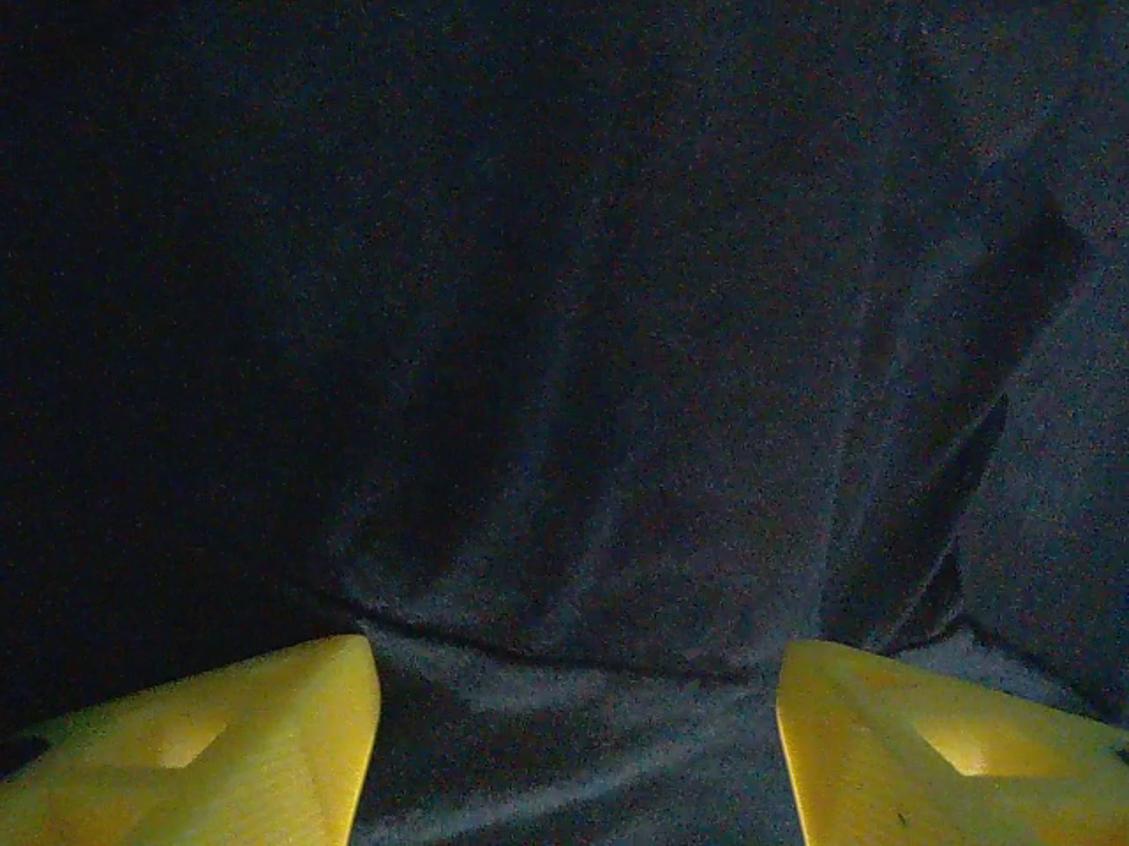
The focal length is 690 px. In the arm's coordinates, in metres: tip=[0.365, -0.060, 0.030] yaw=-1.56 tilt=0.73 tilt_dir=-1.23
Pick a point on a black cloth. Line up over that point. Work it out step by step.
Black cloth: pixel (574, 353)
Spot straight below the gripper: (497, 618)
Gap right in the picture ≈ 0.016 m
Gap up in the picture ≈ 0.040 m
Picture right, in the arm's axes = (cos(yaw), sin(yaw)) = (cos(-1.56), sin(-1.56)) = (0.011, -1.000)
Picture up, in the arm's axes = (-sin(yaw), cos(yaw)) = (1.000, 0.011)
Move = gap right * picture right + gap up * picture up = 0.016 * (0.011, -1.000) + 0.040 * (1.000, 0.011) = (0.040, -0.016) m
Target = tip + move = (0.365, -0.060) + (0.040, -0.016) = (0.405, -0.076) m
Length of the move = sqrt(0.040^2 + (-0.016)^2) = 0.043 m
Already lined up (within 0.02 m)? 0.043 >= 0.02, so no
